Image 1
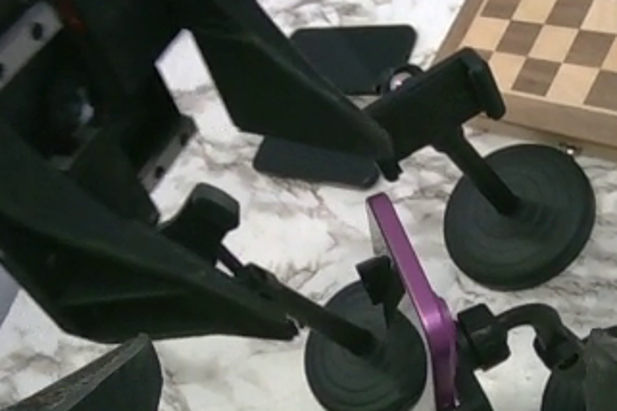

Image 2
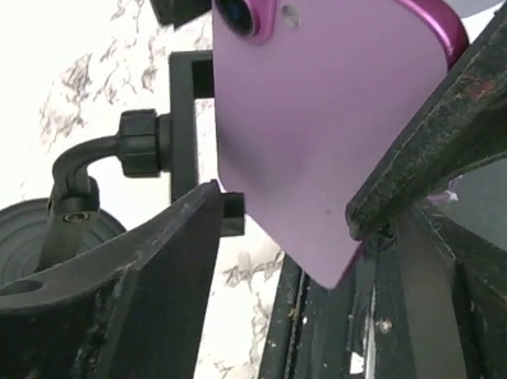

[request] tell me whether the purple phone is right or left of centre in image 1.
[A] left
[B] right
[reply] [B]
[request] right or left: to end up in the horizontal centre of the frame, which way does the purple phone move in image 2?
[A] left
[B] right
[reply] [A]
